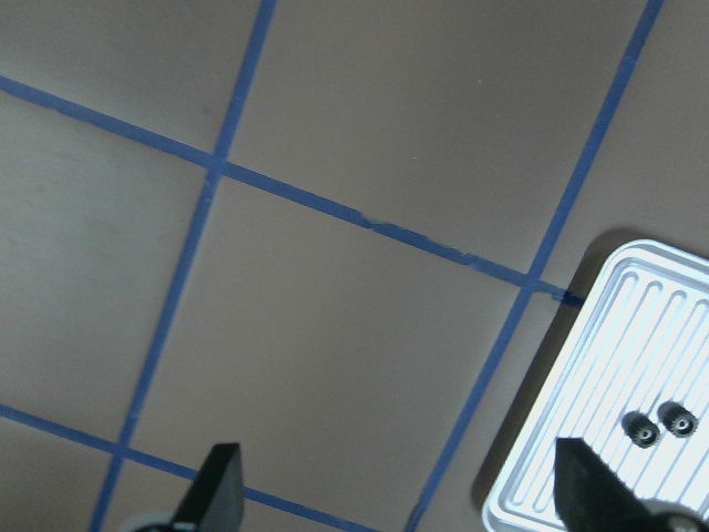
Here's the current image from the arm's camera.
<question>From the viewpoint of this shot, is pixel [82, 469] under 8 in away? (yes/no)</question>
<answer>No.</answer>
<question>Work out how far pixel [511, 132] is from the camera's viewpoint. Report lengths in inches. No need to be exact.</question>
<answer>14 in.</answer>
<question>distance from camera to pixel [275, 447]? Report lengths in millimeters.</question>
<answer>407 mm.</answer>
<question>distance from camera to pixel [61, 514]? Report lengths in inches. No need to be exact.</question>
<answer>17 in.</answer>
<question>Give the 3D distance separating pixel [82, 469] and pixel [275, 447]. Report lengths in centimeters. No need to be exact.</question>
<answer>16 cm.</answer>
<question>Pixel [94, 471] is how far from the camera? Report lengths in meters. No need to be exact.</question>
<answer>0.41 m.</answer>
